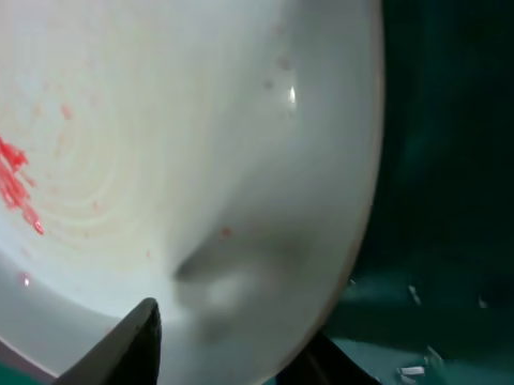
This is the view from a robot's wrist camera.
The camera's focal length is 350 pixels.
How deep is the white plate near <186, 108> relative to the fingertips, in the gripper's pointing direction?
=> Something like 16 mm.
